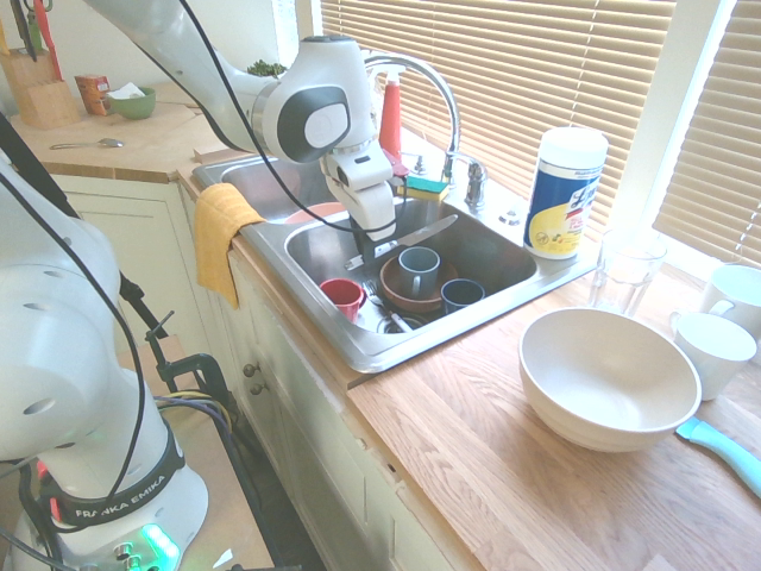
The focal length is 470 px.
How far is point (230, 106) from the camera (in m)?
0.569
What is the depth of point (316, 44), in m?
0.558
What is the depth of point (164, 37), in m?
0.433
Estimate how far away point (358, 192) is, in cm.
63.3
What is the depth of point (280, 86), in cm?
54.6
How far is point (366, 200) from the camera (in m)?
0.631
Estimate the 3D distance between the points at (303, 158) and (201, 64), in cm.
14.8
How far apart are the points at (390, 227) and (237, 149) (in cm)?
22.7
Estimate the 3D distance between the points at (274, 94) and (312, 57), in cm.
6.6
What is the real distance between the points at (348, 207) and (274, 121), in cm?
20.9
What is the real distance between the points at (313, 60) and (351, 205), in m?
0.212
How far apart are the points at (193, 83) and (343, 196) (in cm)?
27.0
